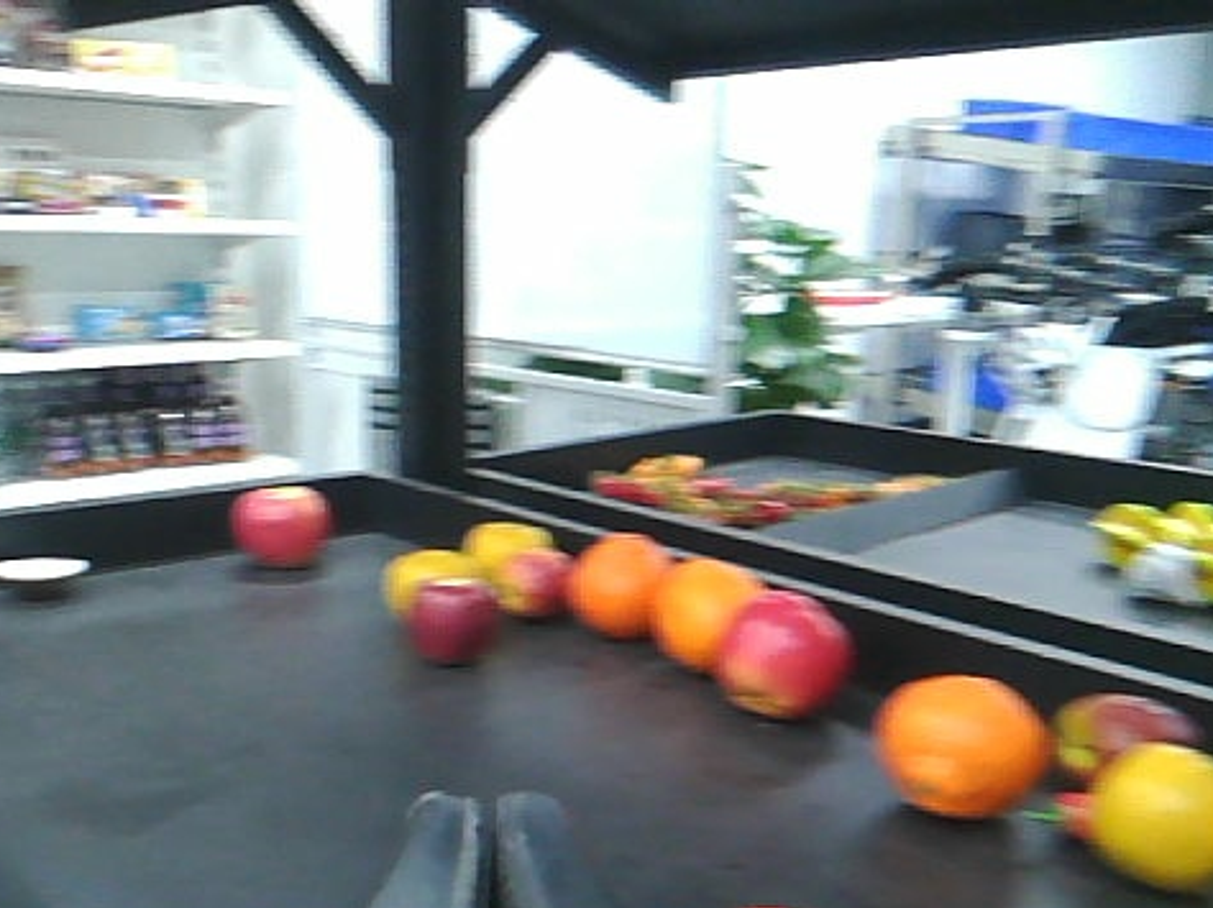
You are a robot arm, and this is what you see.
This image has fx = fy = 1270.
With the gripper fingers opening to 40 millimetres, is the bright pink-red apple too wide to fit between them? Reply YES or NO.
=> YES
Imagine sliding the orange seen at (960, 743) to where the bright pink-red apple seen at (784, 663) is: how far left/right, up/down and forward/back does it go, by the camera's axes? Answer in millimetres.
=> left 70 millimetres, then up 37 millimetres, then forward 155 millimetres
